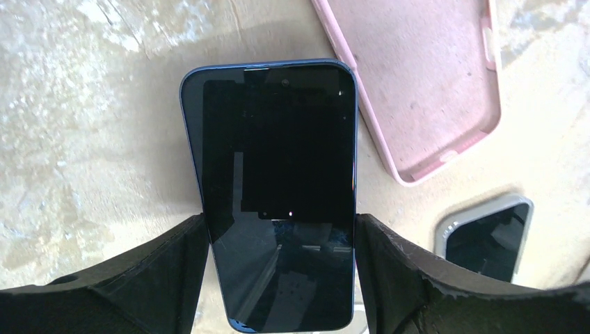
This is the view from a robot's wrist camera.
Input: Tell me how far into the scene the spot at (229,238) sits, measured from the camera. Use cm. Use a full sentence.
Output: The depth of the spot at (229,238) is 14.0 cm.
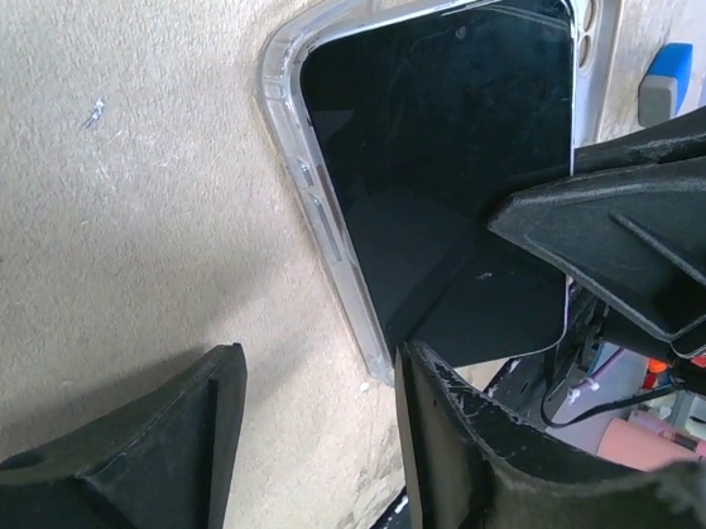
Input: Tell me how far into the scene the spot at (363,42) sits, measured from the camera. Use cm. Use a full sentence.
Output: The depth of the spot at (363,42) is 13.0 cm.
